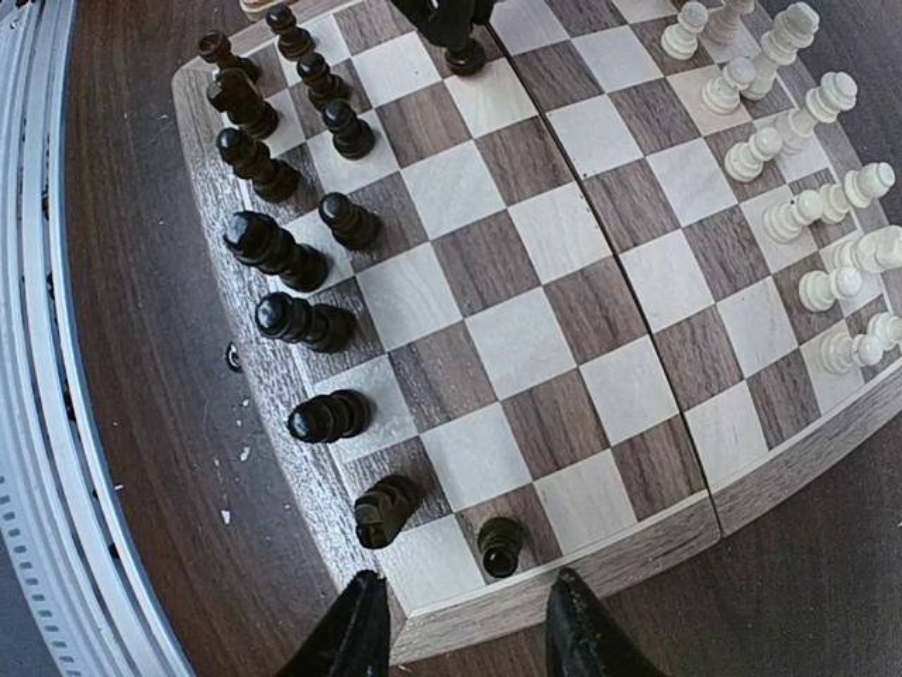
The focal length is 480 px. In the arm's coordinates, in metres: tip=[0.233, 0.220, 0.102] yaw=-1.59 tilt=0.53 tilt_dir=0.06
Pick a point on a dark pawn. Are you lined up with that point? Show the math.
Dark pawn: at (499, 545)
Spot straight below the gripper: (474, 514)
Gap right in the picture ≈ 0.008 m
Gap up in the picture ≈ -0.004 m
Picture right, in the arm's axes = (cos(yaw), sin(yaw)) = (cos(-1.59), sin(-1.59)) = (-0.019, -1.000)
Picture up, in the arm's axes = (-sin(yaw), cos(yaw)) = (1.000, -0.019)
Move = gap right × picture right + gap up × picture up = 0.008 × (-0.019, -1.000) + (-0.004) × (1.000, -0.019) = (-0.004, -0.008) m
Goal = tip + move = (0.233, 0.220) + (-0.004, -0.008) = (0.229, 0.212) m
Distance to move = √((-0.004)² + (-0.008)²) = 0.009 m
Lined up (within 0.02 m)? 0.009 < 0.02, so yes
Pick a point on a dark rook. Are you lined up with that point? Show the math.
Dark rook: at (384, 509)
Spot straight below the gripper: (474, 514)
Gap right in the picture ≈ -0.025 m
Gap up in the picture ≈ 0.010 m
Picture right, in the arm's axes = (cos(yaw), sin(yaw)) = (cos(-1.59), sin(-1.59)) = (-0.019, -1.000)
Picture up, in the arm's axes = (-sin(yaw), cos(yaw)) = (1.000, -0.019)
Move = gap right × picture right + gap up × picture up = -0.025 × (-0.019, -1.000) + 0.010 × (1.000, -0.019) = (0.010, 0.025) m
Goal = tip + move = (0.233, 0.220) + (0.010, 0.025) = (0.243, 0.245) m
Distance to move = √(0.010² + 0.025²) = 0.027 m
Lined up (within 0.02 m)? 0.027 ≥ 0.02, so no
